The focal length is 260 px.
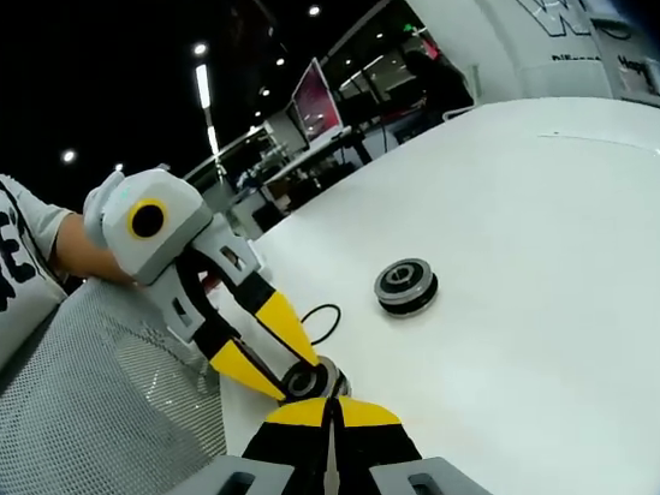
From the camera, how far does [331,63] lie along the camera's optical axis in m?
3.214

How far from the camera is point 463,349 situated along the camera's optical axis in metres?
0.114

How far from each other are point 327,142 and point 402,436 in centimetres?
67.4

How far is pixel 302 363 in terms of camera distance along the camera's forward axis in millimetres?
141

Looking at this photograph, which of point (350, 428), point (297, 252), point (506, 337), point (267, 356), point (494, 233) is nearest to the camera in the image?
point (350, 428)

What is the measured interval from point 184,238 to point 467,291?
0.608 ft

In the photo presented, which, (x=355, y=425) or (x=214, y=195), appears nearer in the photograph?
(x=355, y=425)

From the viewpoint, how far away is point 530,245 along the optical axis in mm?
142

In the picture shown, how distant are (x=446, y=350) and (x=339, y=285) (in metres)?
0.127

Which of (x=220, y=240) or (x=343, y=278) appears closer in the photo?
(x=220, y=240)

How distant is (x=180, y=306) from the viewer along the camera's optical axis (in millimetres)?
143

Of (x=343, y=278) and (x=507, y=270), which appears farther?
(x=343, y=278)

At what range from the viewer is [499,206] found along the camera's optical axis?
0.661ft

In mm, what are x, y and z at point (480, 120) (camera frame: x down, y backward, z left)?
(-377, -572, -426)

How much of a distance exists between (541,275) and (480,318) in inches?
2.08

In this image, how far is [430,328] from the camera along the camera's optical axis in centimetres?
13.8

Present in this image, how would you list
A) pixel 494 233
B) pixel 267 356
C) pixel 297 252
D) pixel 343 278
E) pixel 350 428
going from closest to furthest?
pixel 350 428 → pixel 494 233 → pixel 267 356 → pixel 343 278 → pixel 297 252

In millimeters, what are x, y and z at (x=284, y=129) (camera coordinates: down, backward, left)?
(-2420, -4708, 918)

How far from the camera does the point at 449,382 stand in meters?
0.103

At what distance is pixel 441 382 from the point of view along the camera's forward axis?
10.5 centimetres

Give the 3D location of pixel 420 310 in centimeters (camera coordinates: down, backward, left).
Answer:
(4.1, -15.5, -5.9)

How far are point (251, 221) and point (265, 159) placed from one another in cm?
91.3

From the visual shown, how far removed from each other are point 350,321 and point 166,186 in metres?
0.155
